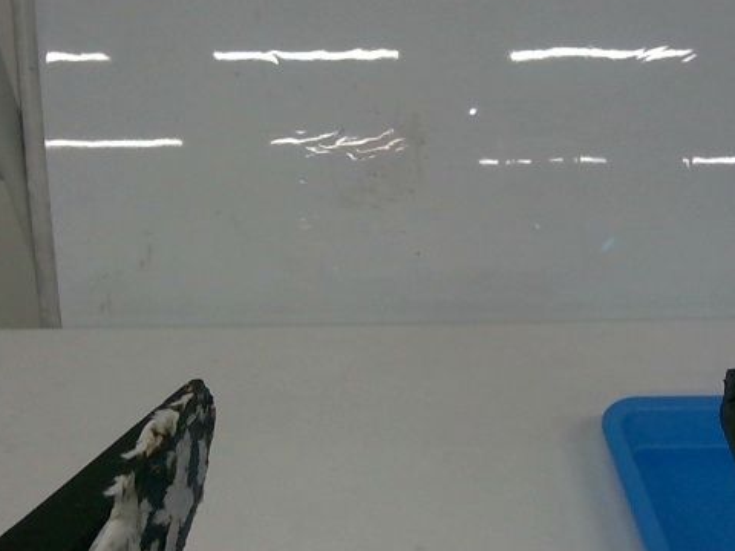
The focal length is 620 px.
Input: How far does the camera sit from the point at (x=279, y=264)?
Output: About 24.2 in from the camera.
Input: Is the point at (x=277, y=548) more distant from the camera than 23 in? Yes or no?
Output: no
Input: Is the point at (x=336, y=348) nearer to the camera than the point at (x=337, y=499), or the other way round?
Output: the point at (x=337, y=499)
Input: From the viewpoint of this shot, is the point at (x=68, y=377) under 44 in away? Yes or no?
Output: yes
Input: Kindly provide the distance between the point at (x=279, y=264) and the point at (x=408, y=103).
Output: They're about 7.8 in apart.
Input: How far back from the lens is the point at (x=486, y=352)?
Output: Roughly 21.8 in from the viewpoint.
